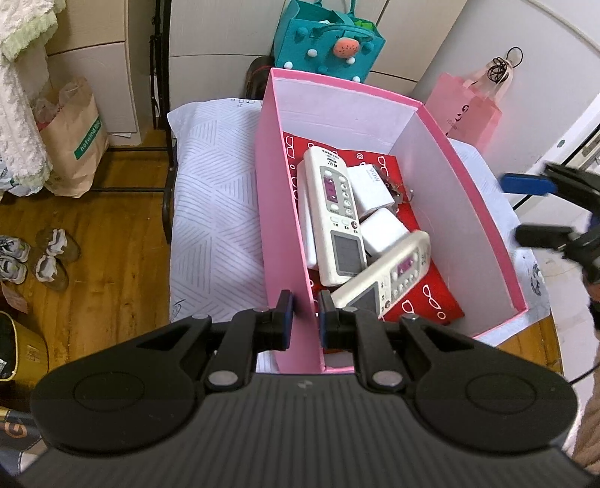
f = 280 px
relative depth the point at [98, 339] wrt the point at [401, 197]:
14 inches.
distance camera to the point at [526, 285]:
14 inches.
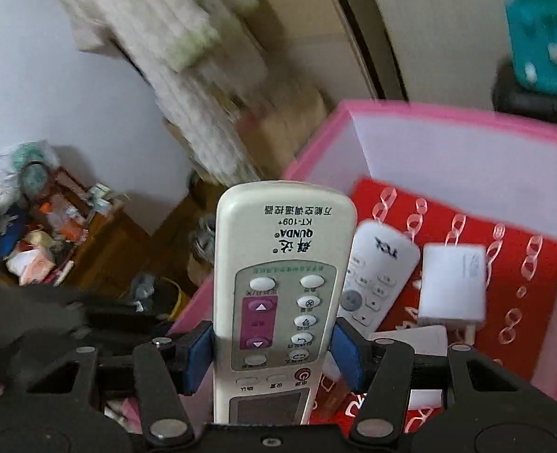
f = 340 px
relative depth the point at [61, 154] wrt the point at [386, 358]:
42 inches.
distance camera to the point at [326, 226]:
4 inches.
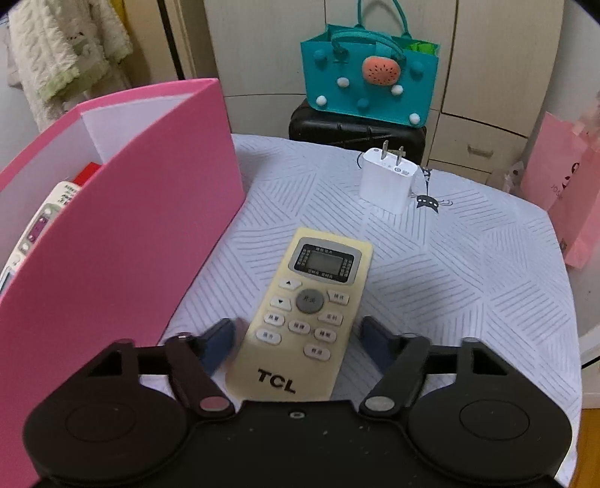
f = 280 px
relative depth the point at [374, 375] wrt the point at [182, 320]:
-1 inch.
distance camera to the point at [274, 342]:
6 inches.
